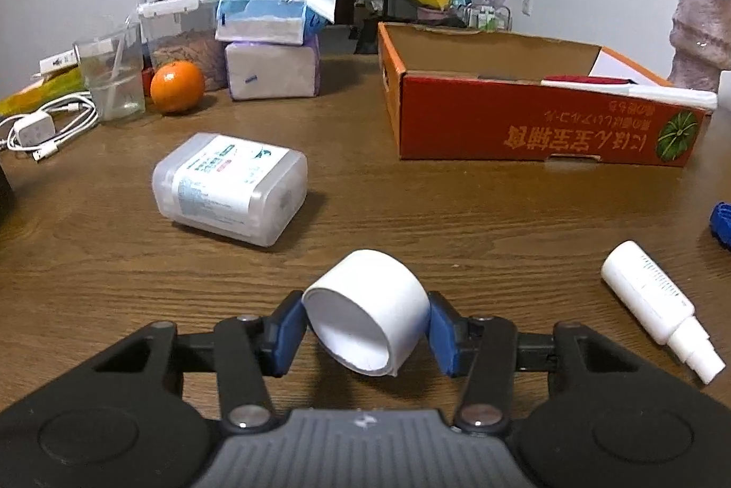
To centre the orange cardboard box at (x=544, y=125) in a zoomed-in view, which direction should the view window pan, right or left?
Right.
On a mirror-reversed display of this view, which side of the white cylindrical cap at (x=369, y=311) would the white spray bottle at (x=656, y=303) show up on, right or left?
Left.
